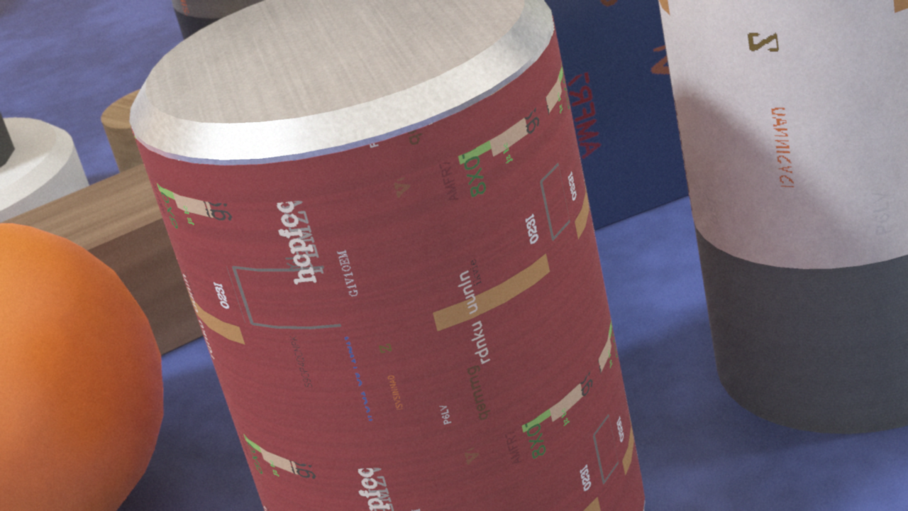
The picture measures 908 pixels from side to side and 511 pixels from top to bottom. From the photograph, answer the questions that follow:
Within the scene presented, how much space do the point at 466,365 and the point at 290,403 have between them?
31mm

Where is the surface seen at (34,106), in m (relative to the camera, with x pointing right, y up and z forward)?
(-0.169, 0.060, 0.596)

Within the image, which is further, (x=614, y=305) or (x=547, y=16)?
(x=614, y=305)

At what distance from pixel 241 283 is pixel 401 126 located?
0.129 feet

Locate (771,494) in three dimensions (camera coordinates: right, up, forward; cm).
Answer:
(6.3, -4.7, 29.4)

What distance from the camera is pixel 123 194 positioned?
398mm

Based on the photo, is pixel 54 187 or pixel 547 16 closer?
pixel 547 16

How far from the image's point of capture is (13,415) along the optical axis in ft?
0.943

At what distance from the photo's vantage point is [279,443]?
10.10 inches

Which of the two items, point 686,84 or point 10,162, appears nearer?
point 686,84

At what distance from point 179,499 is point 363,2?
0.432ft

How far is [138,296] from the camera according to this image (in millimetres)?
385

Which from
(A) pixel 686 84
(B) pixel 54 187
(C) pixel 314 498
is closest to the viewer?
(C) pixel 314 498

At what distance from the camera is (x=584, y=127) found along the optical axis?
0.390 metres

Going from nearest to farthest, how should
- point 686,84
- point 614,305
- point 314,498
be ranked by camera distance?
point 314,498
point 686,84
point 614,305

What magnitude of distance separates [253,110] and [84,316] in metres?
0.092

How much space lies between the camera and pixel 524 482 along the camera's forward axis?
0.839ft

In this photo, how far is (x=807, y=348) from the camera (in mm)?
298

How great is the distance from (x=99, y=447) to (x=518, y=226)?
11.2cm

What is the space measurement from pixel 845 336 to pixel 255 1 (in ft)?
0.901

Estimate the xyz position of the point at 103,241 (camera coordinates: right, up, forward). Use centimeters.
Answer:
(-8.9, 0.4, 37.6)

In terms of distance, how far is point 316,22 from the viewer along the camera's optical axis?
0.261m

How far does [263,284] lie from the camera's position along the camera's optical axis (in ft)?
0.774
